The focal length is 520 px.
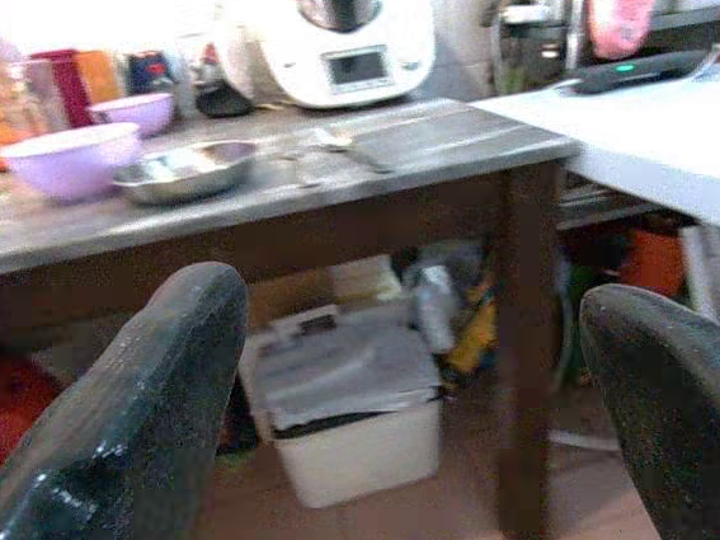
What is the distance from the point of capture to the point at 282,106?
3.317 feet

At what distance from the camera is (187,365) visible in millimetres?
73

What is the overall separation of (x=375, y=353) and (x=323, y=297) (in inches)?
6.86

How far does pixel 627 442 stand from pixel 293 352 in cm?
97.9

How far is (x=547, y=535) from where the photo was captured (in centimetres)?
89.3

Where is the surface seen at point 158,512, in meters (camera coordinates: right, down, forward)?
(-0.026, 0.031, 0.067)

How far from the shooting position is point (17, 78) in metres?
0.687

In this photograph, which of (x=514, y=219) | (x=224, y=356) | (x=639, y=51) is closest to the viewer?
(x=224, y=356)

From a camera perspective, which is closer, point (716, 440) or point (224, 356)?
point (716, 440)

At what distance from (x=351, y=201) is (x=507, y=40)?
0.684 meters

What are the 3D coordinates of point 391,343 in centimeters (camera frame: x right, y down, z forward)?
(6.3, 14.4, 101.1)

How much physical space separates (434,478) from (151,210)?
2.634 feet

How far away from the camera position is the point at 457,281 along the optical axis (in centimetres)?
115.0

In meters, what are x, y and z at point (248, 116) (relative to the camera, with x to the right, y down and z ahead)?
(-0.211, -0.291, 0.984)

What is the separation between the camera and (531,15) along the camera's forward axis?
88.8 centimetres

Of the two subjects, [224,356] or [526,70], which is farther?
[526,70]

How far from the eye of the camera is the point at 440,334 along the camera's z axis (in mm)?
1050

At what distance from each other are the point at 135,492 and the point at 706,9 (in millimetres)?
1111

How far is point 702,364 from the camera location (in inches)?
2.63

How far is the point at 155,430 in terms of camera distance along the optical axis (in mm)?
64

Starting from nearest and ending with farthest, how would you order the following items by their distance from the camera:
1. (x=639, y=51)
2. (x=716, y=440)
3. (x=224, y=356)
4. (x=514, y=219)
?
(x=716, y=440) < (x=224, y=356) < (x=514, y=219) < (x=639, y=51)

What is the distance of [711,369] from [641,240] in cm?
103.1

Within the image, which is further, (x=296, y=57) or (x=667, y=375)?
(x=296, y=57)
